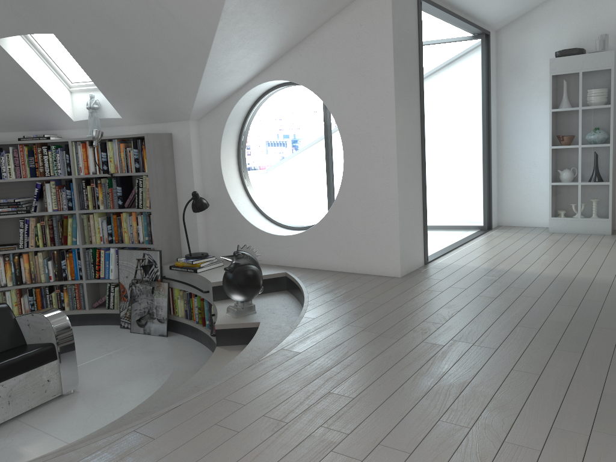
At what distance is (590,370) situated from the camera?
8.29 ft

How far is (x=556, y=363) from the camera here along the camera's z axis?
8.61 feet

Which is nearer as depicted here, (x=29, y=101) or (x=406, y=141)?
(x=406, y=141)

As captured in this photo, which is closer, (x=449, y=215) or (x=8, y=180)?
(x=8, y=180)

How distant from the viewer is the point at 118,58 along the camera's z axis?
15.5ft

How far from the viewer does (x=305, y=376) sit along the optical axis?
2632 mm

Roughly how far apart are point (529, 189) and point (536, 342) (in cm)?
420

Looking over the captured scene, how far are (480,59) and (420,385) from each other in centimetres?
2725

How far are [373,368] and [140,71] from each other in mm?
3519

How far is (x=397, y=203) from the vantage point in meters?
4.42

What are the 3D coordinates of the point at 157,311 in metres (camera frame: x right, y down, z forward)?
(-1.54, 0.98, 5.45)

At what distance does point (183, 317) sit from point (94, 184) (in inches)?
69.3

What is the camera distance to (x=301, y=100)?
35251 mm

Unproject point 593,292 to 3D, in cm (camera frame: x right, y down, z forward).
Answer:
(203, 55, 379)

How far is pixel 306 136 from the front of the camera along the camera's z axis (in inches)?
1397

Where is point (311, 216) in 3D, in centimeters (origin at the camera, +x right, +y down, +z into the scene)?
(16, 6, 2516)

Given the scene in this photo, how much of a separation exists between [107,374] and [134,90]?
8.72ft

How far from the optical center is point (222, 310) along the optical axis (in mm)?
4426

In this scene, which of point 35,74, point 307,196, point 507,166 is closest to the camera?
point 35,74

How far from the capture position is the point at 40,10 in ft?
14.3

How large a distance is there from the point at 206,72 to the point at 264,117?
102 feet

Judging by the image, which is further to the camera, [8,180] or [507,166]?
[507,166]

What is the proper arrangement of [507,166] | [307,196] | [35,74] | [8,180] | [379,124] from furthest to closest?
1. [307,196]
2. [507,166]
3. [8,180]
4. [35,74]
5. [379,124]
